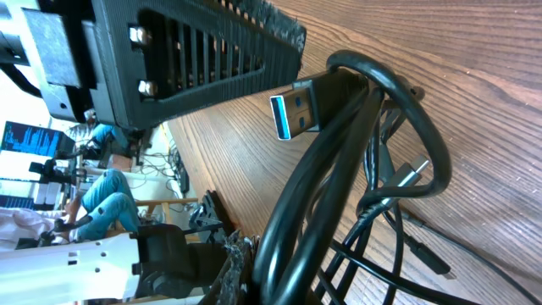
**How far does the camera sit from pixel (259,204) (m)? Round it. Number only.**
0.45

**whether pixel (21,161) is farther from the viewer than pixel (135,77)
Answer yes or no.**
yes

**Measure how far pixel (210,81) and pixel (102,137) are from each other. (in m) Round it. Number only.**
3.26

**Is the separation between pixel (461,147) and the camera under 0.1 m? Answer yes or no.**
no

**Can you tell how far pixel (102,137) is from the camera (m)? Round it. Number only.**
2.88

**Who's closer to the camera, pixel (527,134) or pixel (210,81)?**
pixel (210,81)

